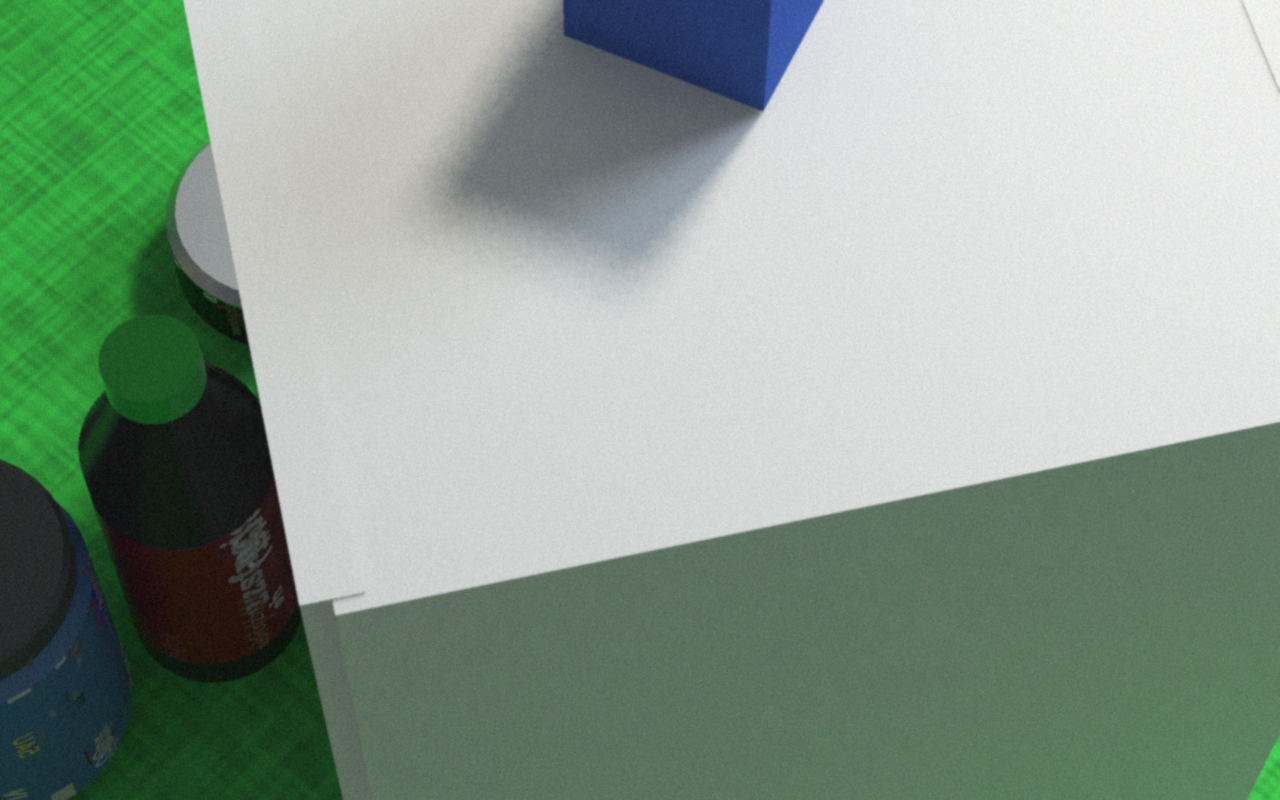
Estimate the distance that separates the bottle at (x=188, y=504) and point (x=243, y=462). (Unit: centimetres) Answer in JSON.
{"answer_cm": 2.1}
For this image, determine the depth of the bottle at (x=188, y=504). (Unit: centimetres) Answer in JSON.
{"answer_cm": 87.6}
Does point (x=150, y=443) appear deeper in the image than point (x=1089, y=728)? Answer in JSON.
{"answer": true}
what is distance between point (x=196, y=619) and point (x=1089, y=728)
(Unit: centimetres) Answer in JSON.
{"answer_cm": 32.9}
Which is closer: point (x=243, y=462), point (x=995, y=382)? Answer in JSON.
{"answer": "point (x=995, y=382)"}
